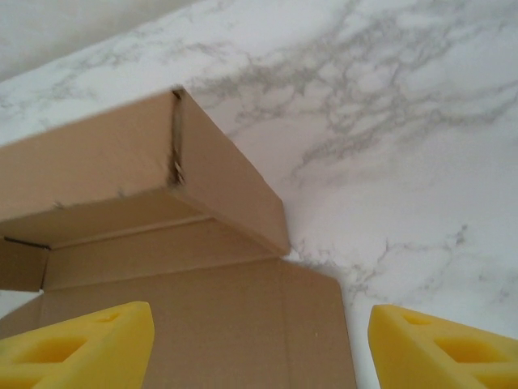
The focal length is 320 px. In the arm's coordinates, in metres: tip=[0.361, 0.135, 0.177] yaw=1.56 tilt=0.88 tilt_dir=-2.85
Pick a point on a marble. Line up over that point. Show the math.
Marble: at (371, 109)
Going straight down, the gripper lands at: (337, 326)
Offset right in the image: about 0.046 m
Offset up in the image: about 0.180 m
Image right, in the arm's axes = (cos(yaw), sin(yaw)) = (cos(1.56), sin(1.56)) = (0.011, 1.000)
Image up, in the arm's axes = (-sin(yaw), cos(yaw)) = (-1.000, 0.011)
Move = offset right * image right + offset up * image up = 0.046 * (0.011, 1.000) + 0.180 * (-1.000, 0.011) = (-0.179, 0.048) m
Target = tip + move = (0.361, 0.135) + (-0.179, 0.048) = (0.182, 0.183) m
Length of the move = sqrt((-0.179)^2 + 0.048^2) = 0.185 m
Lined up before the move (within 0.02 m)? 0.185 >= 0.02, so no
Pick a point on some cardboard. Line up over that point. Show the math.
Cardboard: at (105, 186)
Going straight down, the gripper lands at: (337, 326)
Offset right in the image: about -0.071 m
Offset up in the image: about 0.053 m
Image right, in the arm's axes = (cos(yaw), sin(yaw)) = (cos(1.56), sin(1.56)) = (0.011, 1.000)
Image up, in the arm's axes = (-sin(yaw), cos(yaw)) = (-1.000, 0.011)
Move = offset right * image right + offset up * image up = -0.071 * (0.011, 1.000) + 0.053 * (-1.000, 0.011) = (-0.054, -0.070) m
Target = tip + move = (0.361, 0.135) + (-0.054, -0.070) = (0.307, 0.065) m
Length of the move = sqrt((-0.054)^2 + (-0.070)^2) = 0.088 m
Lined up before the move (within 0.02 m)? 0.088 >= 0.02, so no
